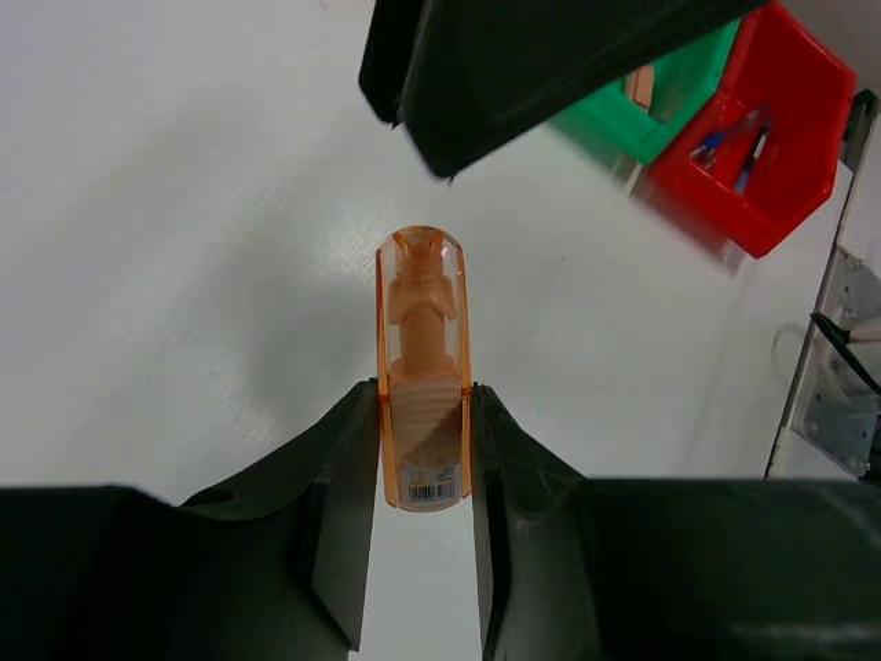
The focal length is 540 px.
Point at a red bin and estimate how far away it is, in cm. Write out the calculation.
Pixel: (781, 75)
Edge pixels: (712, 225), (824, 48)
Span in pixels = sqrt((824 - 712)^2 + (225 - 48)^2) = 209 px
Actual span ≈ 17.7 cm
Distance from the camera = focal length * actual span / span in pixels = 540 * 17.7 / 209 = 45.7 cm
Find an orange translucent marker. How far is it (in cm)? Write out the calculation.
Pixel: (423, 354)
Edge pixels: (379, 370), (470, 368)
Span in pixels = sqrt((470 - 379)^2 + (370 - 368)^2) = 91 px
Actual span ≈ 2.3 cm
Distance from the camera = focal length * actual span / span in pixels = 540 * 2.3 / 91 = 13.6 cm
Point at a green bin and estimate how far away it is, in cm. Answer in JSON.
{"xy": [690, 72], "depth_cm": 41.9}
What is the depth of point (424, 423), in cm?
14.0
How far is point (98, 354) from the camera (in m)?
0.279
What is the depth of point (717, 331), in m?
0.444
